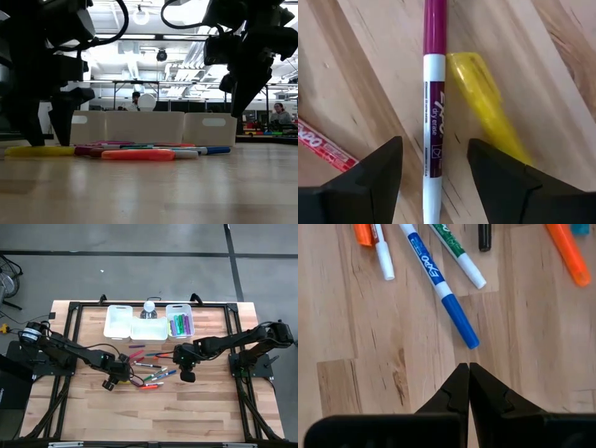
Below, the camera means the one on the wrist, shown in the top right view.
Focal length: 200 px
alignment offset from the gripper's centerline to the purple marker at (432, 104) (centimeters)	left by 0.5 / up by 2.5
the yellow marker at (483, 104) lateral offset from jaws (centimeters)	right by 2.0
